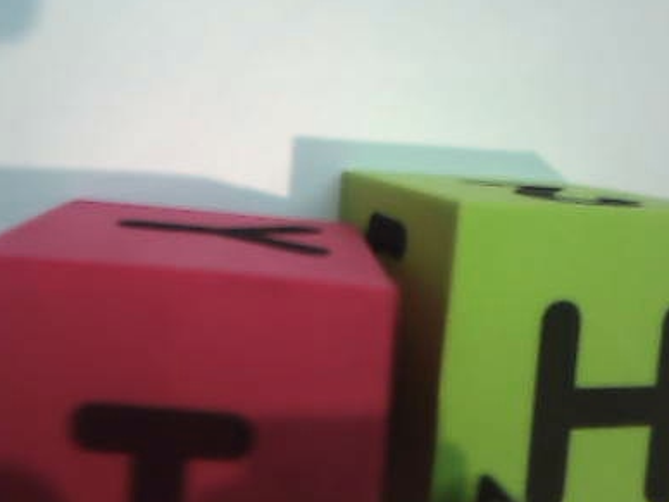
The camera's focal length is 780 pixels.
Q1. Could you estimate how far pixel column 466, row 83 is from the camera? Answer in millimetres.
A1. 154 mm.

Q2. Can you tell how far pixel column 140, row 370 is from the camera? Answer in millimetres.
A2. 87 mm.

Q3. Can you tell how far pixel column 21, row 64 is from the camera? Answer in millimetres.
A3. 128 mm.

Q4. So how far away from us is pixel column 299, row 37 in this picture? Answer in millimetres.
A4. 142 mm.

